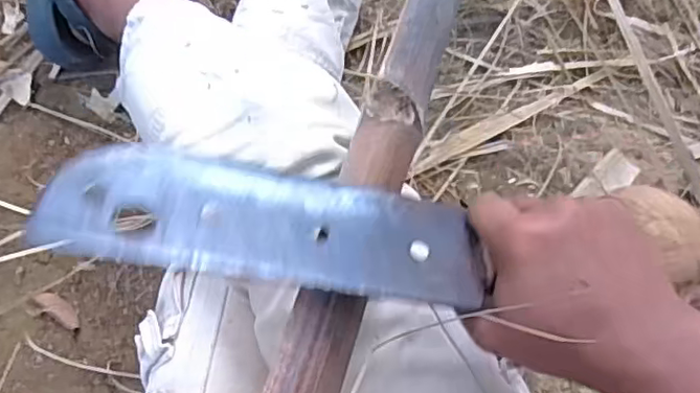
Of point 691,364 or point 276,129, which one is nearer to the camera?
point 691,364

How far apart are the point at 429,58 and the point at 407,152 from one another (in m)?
0.069

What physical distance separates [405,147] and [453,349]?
13.0cm

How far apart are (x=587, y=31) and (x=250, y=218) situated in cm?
61.7

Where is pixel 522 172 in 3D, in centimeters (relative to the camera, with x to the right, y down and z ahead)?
(19.9, -2.7, 73.3)

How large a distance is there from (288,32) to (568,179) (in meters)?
0.355

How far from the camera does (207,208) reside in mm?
303

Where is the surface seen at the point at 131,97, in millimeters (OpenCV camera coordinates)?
(-195, -88, 569)

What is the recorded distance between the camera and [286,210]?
0.317 metres

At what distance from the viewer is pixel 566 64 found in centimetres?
76.0

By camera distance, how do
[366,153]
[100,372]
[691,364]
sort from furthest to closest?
[100,372] > [366,153] > [691,364]

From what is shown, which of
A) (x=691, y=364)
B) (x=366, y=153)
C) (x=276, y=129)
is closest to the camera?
(x=691, y=364)

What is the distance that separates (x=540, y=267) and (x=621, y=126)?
0.523 m

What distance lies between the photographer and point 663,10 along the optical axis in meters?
0.780

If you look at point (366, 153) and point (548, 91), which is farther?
point (548, 91)

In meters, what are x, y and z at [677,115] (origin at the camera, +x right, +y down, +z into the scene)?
(0.388, -0.096, 0.750)

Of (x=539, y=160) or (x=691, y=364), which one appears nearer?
(x=691, y=364)

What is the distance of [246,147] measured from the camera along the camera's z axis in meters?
0.442

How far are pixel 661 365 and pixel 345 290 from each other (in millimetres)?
147

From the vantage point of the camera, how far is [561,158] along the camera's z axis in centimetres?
73.5

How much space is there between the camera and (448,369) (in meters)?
0.387

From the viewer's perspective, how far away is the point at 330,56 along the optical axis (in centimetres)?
66.7

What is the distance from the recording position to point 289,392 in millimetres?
297
